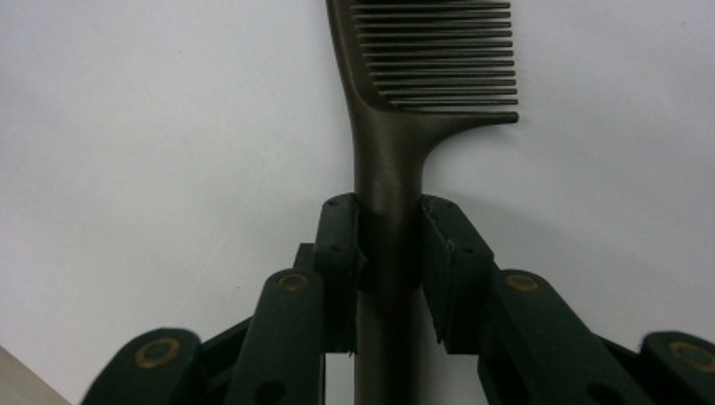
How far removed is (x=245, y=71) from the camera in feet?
0.38

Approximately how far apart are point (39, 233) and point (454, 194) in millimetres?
148

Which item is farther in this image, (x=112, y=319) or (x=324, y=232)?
(x=112, y=319)

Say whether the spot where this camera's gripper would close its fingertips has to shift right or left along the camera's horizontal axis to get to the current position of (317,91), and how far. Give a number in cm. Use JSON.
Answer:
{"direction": "left", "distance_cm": 2.1}

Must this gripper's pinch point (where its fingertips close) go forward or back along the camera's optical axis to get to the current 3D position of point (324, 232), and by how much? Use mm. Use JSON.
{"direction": "back", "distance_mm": 34}

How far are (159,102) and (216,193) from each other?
0.04 meters

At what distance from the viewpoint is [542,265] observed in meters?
0.11

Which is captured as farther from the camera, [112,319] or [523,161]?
[112,319]

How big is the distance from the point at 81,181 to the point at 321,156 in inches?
3.44

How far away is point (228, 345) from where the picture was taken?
0.06 meters

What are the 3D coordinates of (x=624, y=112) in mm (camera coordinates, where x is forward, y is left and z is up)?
(101, -75, 25)

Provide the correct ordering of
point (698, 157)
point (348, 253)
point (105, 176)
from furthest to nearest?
point (105, 176) → point (698, 157) → point (348, 253)

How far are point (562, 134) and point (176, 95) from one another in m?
0.12

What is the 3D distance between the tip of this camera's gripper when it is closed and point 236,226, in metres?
0.05

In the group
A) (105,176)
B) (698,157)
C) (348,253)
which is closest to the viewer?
(348,253)

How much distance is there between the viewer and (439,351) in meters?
0.10

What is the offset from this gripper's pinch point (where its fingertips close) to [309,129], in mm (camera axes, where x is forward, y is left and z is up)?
(3, 24, 29)

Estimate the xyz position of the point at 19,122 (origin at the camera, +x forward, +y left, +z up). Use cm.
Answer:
(13.0, 12.0, 2.8)

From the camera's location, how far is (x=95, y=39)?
123 millimetres

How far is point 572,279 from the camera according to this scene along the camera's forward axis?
108 millimetres

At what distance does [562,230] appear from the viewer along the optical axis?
107 millimetres

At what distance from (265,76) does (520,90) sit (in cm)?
7.7

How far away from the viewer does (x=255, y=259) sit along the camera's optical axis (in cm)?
12.1

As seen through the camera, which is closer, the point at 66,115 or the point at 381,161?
the point at 381,161

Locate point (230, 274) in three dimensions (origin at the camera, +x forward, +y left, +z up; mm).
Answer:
(123, 43, -24)

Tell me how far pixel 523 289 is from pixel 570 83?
0.226ft

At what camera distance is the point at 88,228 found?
0.13 meters
